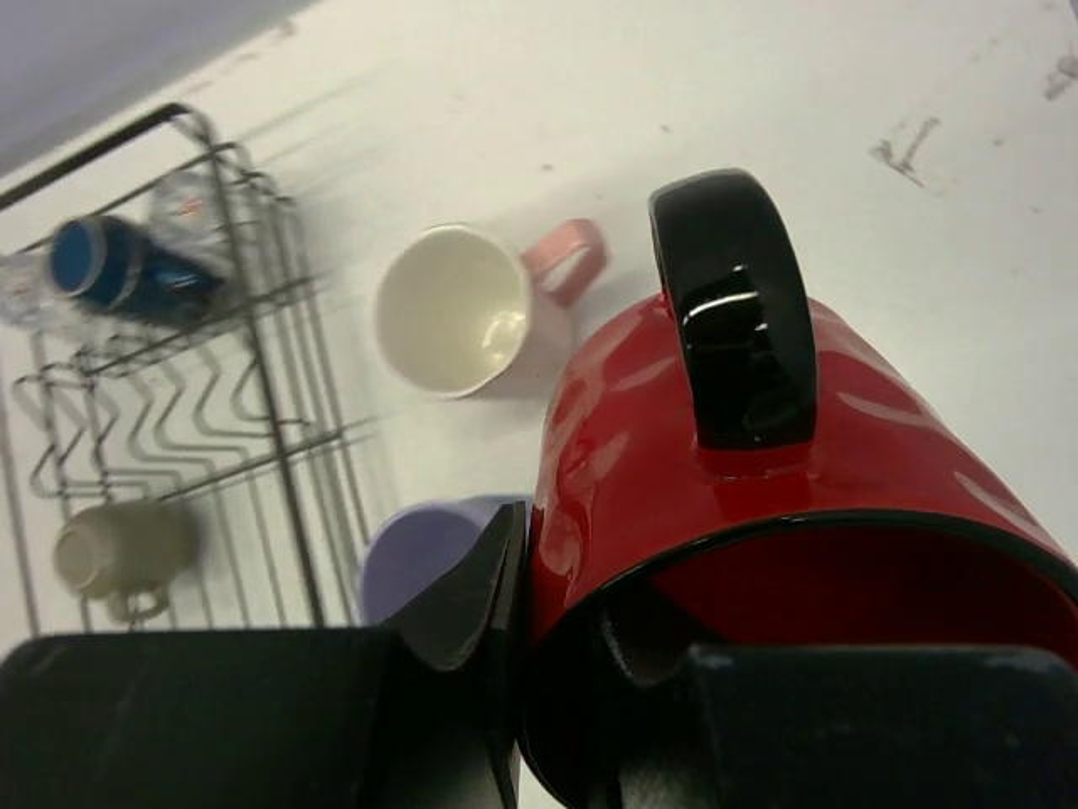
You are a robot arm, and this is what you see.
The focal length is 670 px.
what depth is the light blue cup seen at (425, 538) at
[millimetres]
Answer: approx. 284 millimetres
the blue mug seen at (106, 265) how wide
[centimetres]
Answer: approx. 5.3 centimetres
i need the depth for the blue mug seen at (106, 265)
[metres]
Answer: approx. 0.385 metres
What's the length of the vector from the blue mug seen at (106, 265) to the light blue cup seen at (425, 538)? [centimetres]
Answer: approx. 27.1 centimetres
